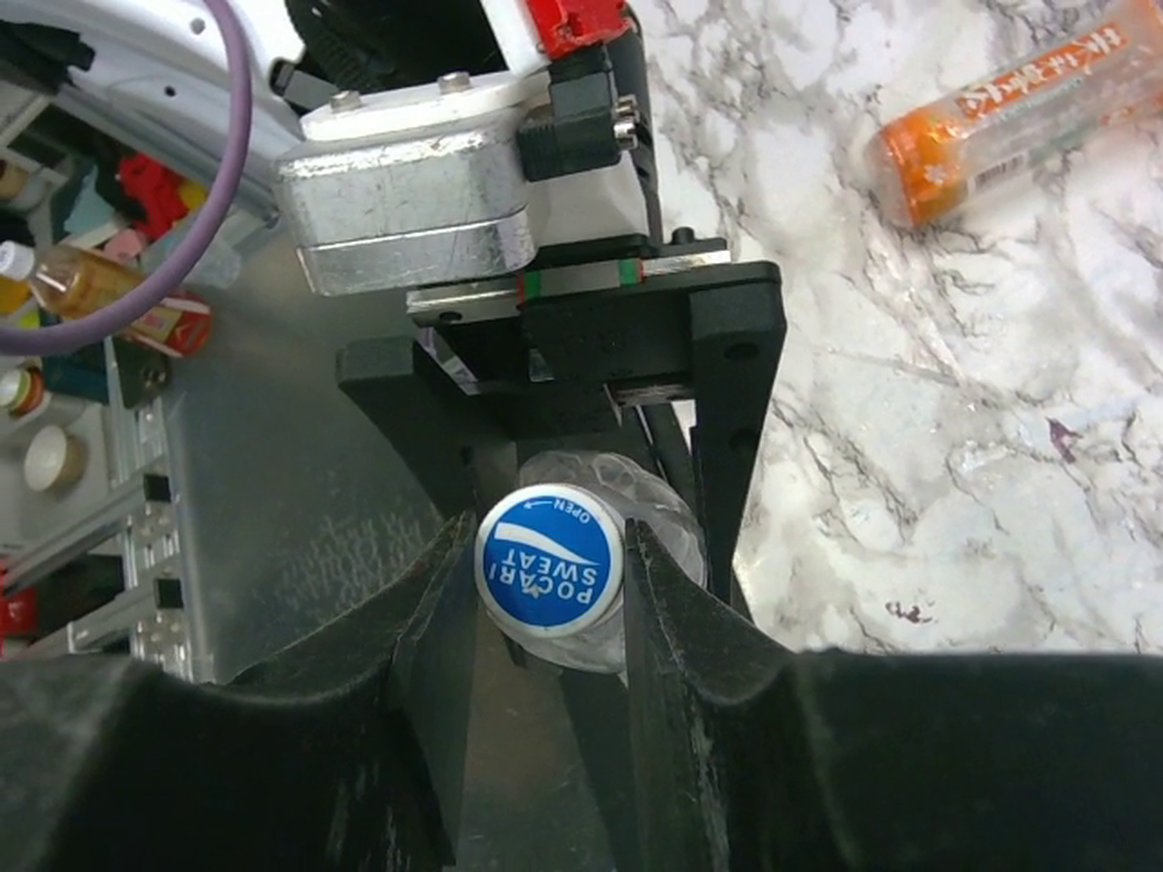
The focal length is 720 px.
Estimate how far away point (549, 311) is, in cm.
16.9
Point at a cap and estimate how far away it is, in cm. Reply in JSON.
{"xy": [547, 564], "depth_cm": 13.2}
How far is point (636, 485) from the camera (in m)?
0.20
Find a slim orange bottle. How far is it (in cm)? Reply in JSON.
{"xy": [971, 140], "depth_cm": 40.9}
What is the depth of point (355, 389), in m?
0.17
